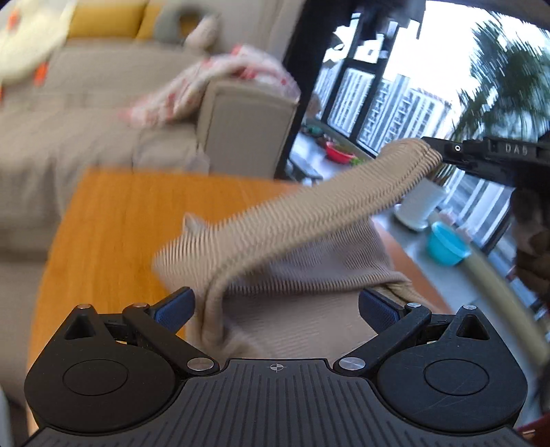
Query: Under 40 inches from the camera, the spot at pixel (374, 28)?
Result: no
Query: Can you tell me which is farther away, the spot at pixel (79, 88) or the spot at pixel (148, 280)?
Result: the spot at pixel (79, 88)
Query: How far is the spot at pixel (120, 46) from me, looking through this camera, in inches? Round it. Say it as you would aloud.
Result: thirty inches
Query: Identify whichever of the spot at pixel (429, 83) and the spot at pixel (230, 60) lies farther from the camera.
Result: the spot at pixel (429, 83)
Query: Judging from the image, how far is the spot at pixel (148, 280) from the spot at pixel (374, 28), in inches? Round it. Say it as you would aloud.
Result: one hundred thirteen inches
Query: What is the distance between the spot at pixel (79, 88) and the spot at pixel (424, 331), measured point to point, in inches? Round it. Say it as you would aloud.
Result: fifty-two inches
